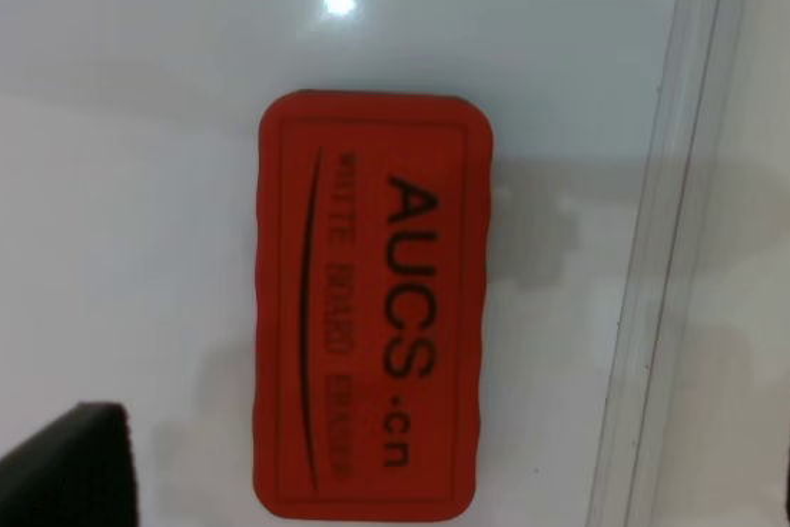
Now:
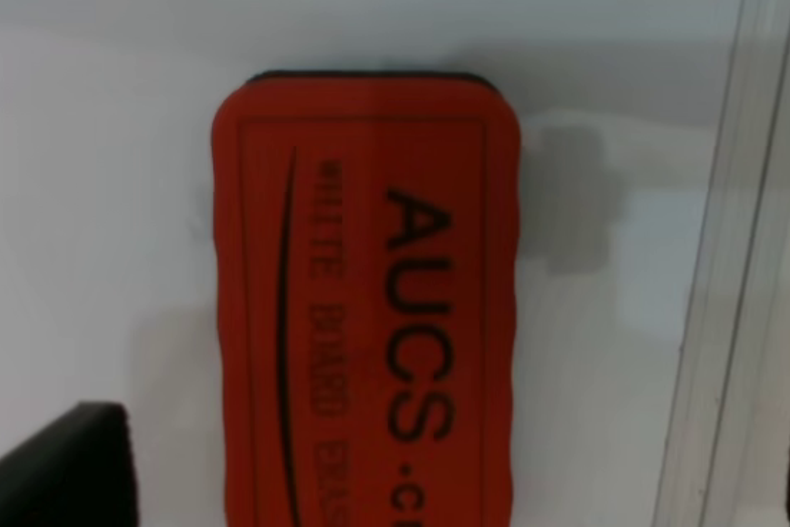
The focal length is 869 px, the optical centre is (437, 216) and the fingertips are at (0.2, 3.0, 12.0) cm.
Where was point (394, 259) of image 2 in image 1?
[393, 231]
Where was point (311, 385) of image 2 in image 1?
[325, 329]
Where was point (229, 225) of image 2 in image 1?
[269, 201]
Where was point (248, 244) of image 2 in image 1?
[282, 215]
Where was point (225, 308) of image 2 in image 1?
[261, 266]
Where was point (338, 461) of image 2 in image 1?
[343, 391]
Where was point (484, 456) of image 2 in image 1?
[459, 391]
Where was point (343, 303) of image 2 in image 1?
[352, 264]
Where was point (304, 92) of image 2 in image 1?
[329, 101]
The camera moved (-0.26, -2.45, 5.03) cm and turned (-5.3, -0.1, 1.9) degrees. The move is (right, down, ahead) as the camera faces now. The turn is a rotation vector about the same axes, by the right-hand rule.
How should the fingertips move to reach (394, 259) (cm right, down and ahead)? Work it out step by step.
Match in image 1: (393, 231)
Lens distortion: small
With the camera's turn undone = (393, 231) rotated by (5.3, 0.1, -1.9) degrees = (394, 152)
Disparity in y = 152 - 259 = -107 px
Pixels from centre = 152 - 216 = -64 px
Depth = (focal length × move down - pixels from centre × move ahead) / disparity = (869 × (-2.45) - (-64) × 5.03) / (-107) = (-2129.05 - (-321.92)) / (-107) = -1807.13 / (-107) = 16.9 cm
Right of the camera = (x - centre x) × depth / focal length = (394 - 437) × 16.9 / 869 = -0.8 cm
Down from the camera = (y - centre y) × depth / focal length = (259 - 216) × 16.9 / 869 = 0.8 cm
From the fingertips = (right, down, depth) - fingertips = (-0.8, 0.8, 16.9) - (0.2, 3.0, 12.0) = (-1.0, -2.2, 4.9) cm
Would the fingertips close on that exact spot? no
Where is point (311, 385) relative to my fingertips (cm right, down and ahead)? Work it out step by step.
Match in image 1: (325, 329)
Lens distortion: small
With the camera's turn undone = (325, 329) rotated by (5.3, 0.1, -1.9) degrees = (330, 252)
Disparity in y = 252 - 385 = -133 px
Pixels from centre = 252 - 216 = 36 px
Depth = (focal length × move down - pixels from centre × move ahead) / disparity = (869 × (-2.45) - 36 × 5.03) / (-133) = (-2129.05 - 181.08) / (-133) = -2310.13 / (-133) = 17.4 cm
Right of the camera = (x - centre x) × depth / focal length = (311 - 437) × 17.4 / 869 = -2.5 cm
Down from the camera = (y - centre y) × depth / focal length = (385 - 216) × 17.4 / 869 = 3.4 cm
From the fingertips = (right, down, depth) - fingertips = (-2.5, 3.4, 17.4) - (0.2, 3.0, 12.0) = (-2.7, 0.4, 5.4) cm
Would the fingertips close on that exact spot? no
